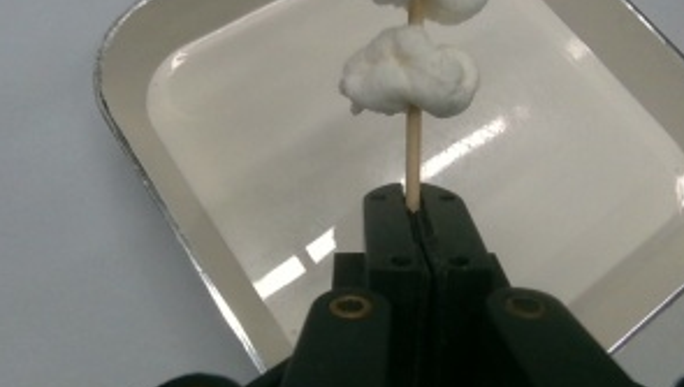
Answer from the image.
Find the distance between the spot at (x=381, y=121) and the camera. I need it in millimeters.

It's 154 millimeters away.

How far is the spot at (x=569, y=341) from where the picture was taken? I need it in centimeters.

Close to 6.2 centimeters.

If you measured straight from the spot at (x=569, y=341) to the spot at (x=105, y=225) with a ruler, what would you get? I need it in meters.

That's roughly 0.123 meters.

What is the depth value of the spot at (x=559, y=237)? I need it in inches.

Estimated at 5.7 inches.

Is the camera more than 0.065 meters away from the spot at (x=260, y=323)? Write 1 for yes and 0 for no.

1

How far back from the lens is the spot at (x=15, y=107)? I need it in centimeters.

Roughly 15.2 centimeters.

